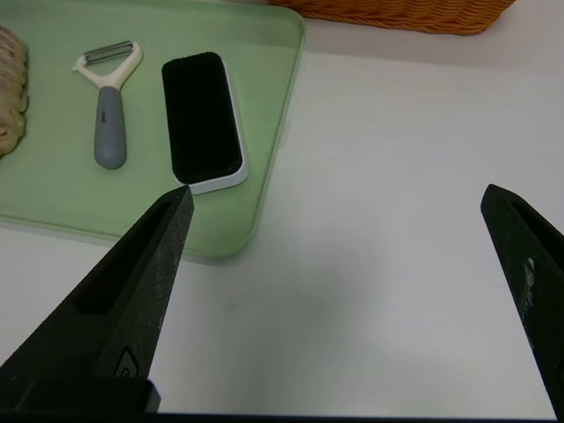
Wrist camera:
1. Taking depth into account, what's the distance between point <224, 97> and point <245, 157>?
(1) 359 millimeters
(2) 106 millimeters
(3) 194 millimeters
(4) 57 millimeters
4
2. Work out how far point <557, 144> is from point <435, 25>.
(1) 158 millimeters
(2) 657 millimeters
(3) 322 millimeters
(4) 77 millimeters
1
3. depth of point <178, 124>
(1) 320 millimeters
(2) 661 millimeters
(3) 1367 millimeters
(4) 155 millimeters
1
